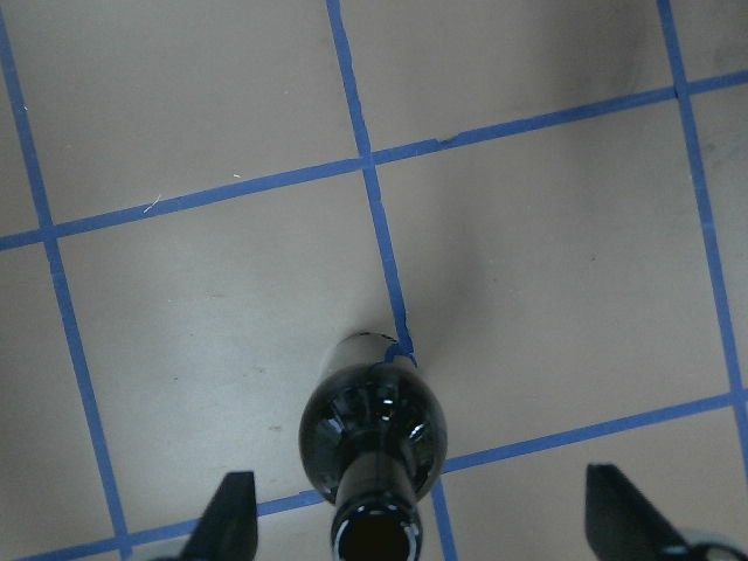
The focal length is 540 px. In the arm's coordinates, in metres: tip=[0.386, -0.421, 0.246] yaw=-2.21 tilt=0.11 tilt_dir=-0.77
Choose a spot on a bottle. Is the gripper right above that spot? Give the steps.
Bottle: pixel (372, 433)
Where the gripper would land: (401, 411)
Error right in the picture: about -0.013 m
Error up in the picture: about -0.007 m
Picture right, in the arm's axes = (cos(yaw), sin(yaw)) = (cos(-2.21), sin(-2.21)) = (-0.597, -0.803)
Picture up, in the arm's axes = (-sin(yaw), cos(yaw)) = (0.803, -0.597)
Move = error right * picture right + error up * picture up = -0.013 * (-0.597, -0.803) + (-0.007) * (0.803, -0.597) = (0.002, 0.015) m
Goal = tip + move = (0.386, -0.421) + (0.002, 0.015) = (0.388, -0.406) m
Distance to move = sqrt(0.002^2 + 0.015^2) = 0.015 m
Lined up (within 0.02 m)? 0.015 < 0.02, so yes
